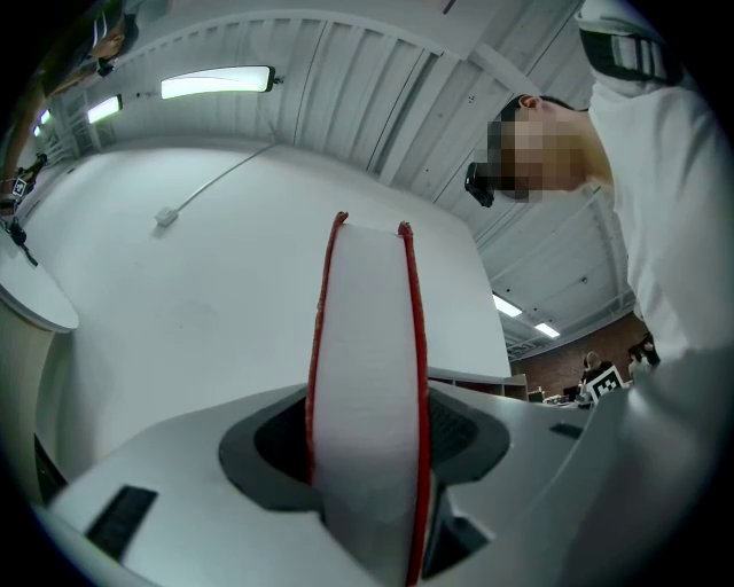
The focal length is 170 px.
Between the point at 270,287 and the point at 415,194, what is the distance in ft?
5.237

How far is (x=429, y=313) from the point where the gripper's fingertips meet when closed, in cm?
75.3

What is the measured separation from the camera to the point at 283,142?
1.303 meters

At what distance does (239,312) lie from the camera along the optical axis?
0.510 metres

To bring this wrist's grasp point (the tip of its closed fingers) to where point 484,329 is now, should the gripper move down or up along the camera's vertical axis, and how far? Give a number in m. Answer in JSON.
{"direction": "down", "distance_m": 0.163}

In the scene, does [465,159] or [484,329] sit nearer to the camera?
[484,329]

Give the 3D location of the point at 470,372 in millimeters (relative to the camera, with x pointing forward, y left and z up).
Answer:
(715, -494, -376)

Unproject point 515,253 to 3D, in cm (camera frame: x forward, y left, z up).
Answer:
(186.1, -197.0, 52.8)

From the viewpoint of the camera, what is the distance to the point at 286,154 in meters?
1.184

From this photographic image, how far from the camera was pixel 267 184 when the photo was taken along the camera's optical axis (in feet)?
2.930

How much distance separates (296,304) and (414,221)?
1.046 metres

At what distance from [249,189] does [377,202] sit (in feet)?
2.815

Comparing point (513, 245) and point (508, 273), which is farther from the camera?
point (508, 273)

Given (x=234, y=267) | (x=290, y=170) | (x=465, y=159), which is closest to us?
(x=234, y=267)

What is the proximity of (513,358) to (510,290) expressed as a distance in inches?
117.96

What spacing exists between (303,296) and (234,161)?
130.5cm

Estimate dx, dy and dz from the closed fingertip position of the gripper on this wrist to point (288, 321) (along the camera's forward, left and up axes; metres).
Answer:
(0.450, 0.278, -0.043)

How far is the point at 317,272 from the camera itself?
0.701m

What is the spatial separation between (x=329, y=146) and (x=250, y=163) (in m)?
0.763

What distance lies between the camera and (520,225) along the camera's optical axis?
5.085 ft

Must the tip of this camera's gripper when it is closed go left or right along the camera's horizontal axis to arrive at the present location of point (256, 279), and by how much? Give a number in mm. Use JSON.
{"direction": "left", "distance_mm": 427}

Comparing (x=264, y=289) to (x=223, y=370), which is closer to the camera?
(x=223, y=370)

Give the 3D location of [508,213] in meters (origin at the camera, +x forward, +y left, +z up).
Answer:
(1.494, -1.555, 0.880)

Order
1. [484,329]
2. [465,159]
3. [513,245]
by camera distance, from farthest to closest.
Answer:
[513,245]
[465,159]
[484,329]

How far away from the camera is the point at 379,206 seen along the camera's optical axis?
1152 millimetres

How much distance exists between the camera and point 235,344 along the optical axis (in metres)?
0.458

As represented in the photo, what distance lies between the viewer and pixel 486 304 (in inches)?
41.23
